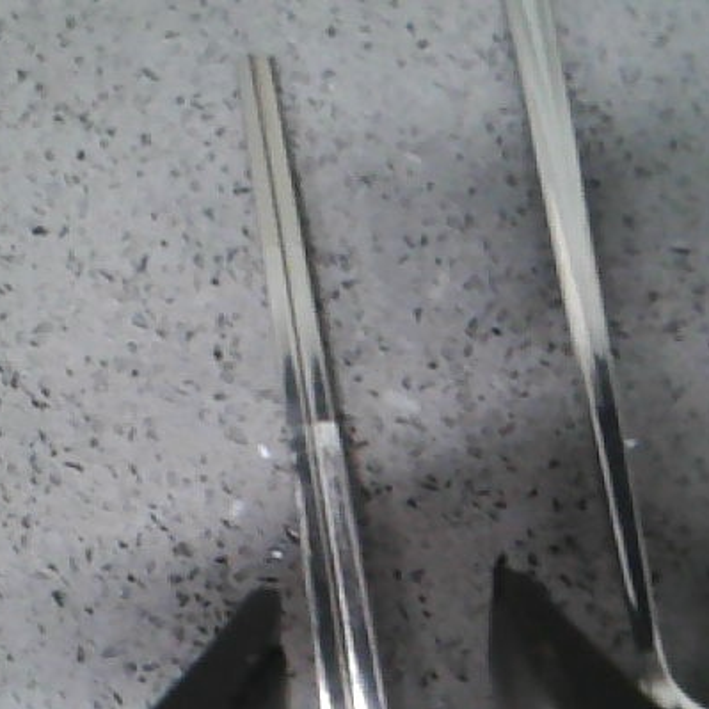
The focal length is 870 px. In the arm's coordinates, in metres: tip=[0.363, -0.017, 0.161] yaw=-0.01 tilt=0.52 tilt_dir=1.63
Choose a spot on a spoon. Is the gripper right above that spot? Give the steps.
Spoon: pixel (530, 45)
Spot straight below the gripper: (404, 616)
Offset right in the image ≈ 0.029 m
Offset up in the image ≈ 0.112 m
Image right, in the arm's axes = (cos(yaw), sin(yaw)) = (cos(-0.01), sin(-0.01)) = (1.000, -0.010)
Image up, in the arm's axes = (-sin(yaw), cos(yaw)) = (0.010, 1.000)
Move = offset right × image right + offset up × image up = 0.029 × (1.000, -0.010) + 0.112 × (0.010, 1.000) = (0.030, 0.112) m
Goal = tip + move = (0.363, -0.017) + (0.030, 0.112) = (0.393, 0.095) m
Length of the move = √(0.030² + 0.112²) = 0.116 m
Lined up (within 0.02 m)? 0.116 ≥ 0.02, so no
